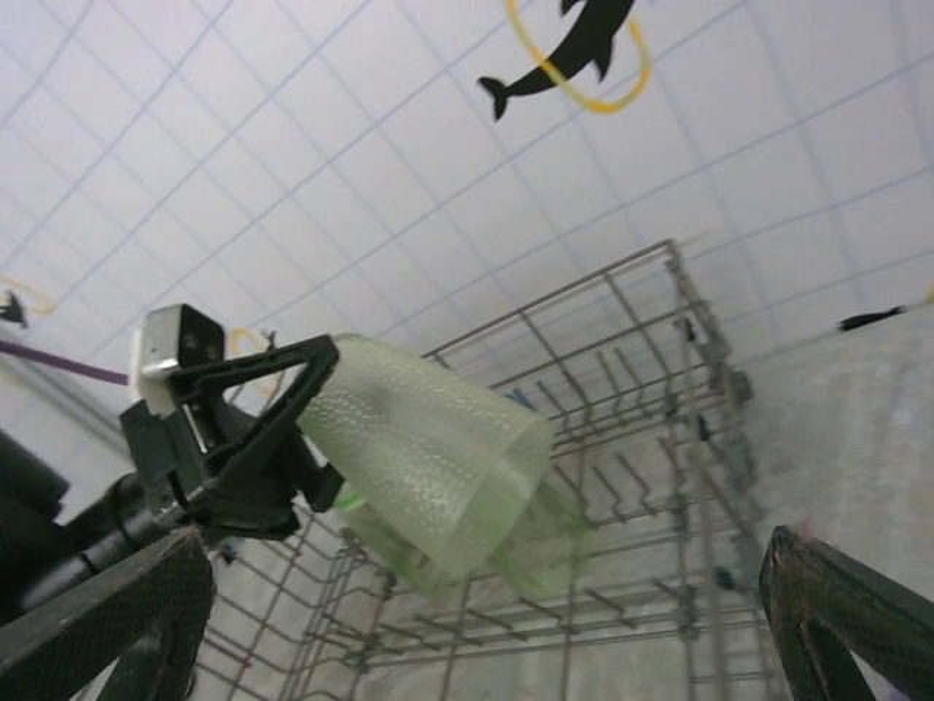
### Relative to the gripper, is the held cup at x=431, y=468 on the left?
Yes.

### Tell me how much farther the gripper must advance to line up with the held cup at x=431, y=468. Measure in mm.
118

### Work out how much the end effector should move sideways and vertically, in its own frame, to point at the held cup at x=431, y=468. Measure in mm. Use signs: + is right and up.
[-20, -71]

